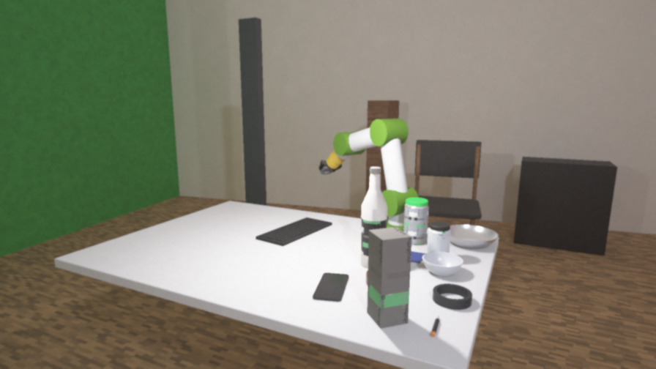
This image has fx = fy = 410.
please estimate depth for the jar at column 438, row 237
I need it in m. A rough figure will do.
Answer:
1.2 m from the camera.
Distance between the box at column 389, row 277 and the bowl at column 444, row 261 please
I need it in m. A rough figure will do.
Answer:
It comes to 0.4 m.
Check whether the distance from the camera to the phone at column 331, row 287 is below 0.5 m.
Answer:
Nope.
Work out how much farther the bowl at column 444, row 261 lies from the camera than the box at column 389, row 277 does. I need it in m. A rough figure will do.
Answer:
0.4 m farther.
